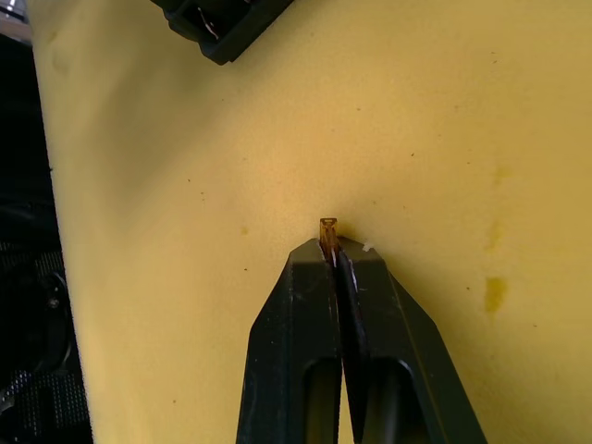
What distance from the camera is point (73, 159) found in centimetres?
20.1

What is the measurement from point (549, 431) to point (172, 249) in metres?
0.123

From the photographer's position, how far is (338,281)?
3.51 inches

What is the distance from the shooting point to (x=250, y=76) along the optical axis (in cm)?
12.2

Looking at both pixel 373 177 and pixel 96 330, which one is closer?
pixel 373 177

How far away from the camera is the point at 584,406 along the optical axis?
2.55 inches

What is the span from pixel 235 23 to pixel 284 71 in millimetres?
21

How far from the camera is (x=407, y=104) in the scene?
90 mm

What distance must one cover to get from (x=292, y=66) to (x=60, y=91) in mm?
181

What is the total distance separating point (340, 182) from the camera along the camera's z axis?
99 mm

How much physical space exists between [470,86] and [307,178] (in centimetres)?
4.7

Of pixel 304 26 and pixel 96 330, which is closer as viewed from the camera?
pixel 304 26

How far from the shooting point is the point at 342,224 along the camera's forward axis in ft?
0.321

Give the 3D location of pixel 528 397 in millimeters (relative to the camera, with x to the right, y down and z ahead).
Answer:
(47, 36, 71)

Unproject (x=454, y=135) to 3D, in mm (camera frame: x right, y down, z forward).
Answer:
(37, -19, 83)

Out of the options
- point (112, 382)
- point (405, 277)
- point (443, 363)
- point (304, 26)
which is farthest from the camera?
point (112, 382)

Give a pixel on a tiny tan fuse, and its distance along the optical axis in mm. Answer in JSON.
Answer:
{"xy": [328, 227], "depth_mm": 97}

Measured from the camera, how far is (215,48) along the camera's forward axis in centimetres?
11.5
